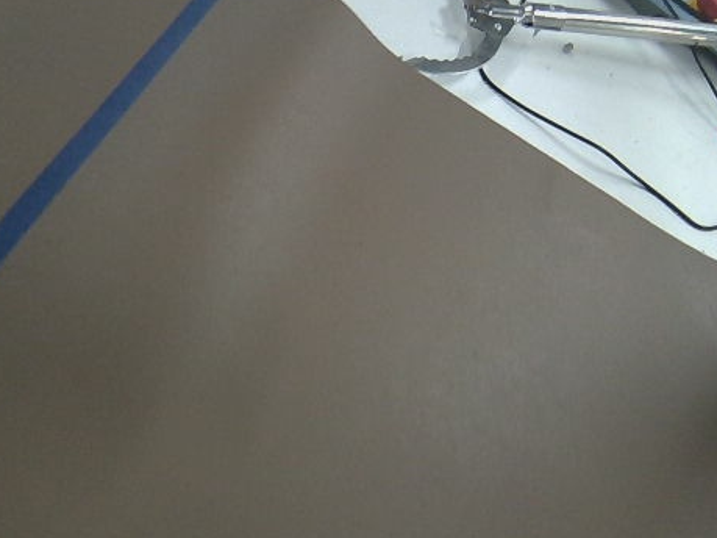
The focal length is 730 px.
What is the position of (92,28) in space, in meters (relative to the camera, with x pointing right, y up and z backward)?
(-0.119, 0.107, -0.323)

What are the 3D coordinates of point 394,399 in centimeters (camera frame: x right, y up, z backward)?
(1.5, -5.4, -30.1)

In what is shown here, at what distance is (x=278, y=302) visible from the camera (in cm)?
30.0

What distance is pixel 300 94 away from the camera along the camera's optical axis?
354 mm

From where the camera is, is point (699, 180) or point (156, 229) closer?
point (156, 229)

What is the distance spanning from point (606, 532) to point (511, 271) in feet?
0.408

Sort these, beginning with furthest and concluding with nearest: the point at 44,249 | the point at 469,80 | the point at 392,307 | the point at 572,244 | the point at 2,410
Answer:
the point at 469,80, the point at 572,244, the point at 392,307, the point at 44,249, the point at 2,410

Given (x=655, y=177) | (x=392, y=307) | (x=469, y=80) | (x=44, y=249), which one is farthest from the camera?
(x=655, y=177)

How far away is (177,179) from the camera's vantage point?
1.005ft

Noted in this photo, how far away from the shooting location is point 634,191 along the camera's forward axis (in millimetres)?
590

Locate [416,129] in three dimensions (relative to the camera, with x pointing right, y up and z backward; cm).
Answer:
(2.9, 7.1, -37.4)

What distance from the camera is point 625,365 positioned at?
36.0cm

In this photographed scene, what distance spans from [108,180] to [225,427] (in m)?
0.112

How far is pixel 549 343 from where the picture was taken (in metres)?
0.347

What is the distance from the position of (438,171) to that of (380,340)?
102 millimetres

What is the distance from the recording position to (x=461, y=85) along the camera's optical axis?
0.564 meters

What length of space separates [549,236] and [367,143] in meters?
0.106

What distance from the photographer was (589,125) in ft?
1.982

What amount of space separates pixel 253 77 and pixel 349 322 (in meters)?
0.129

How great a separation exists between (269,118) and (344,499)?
17.5 centimetres

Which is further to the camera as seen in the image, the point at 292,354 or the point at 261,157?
the point at 261,157

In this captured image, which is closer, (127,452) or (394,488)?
(127,452)

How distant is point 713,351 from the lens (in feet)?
1.273
